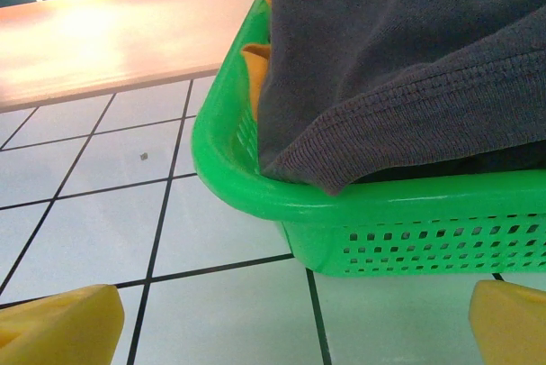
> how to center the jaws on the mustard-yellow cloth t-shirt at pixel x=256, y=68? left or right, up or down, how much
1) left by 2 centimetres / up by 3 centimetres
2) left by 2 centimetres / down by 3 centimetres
1)
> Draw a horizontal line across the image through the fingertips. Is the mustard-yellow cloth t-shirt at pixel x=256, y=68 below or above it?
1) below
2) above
2)
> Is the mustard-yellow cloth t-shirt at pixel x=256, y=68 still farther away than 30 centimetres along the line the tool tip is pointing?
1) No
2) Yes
1)
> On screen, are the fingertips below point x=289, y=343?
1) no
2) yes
1)
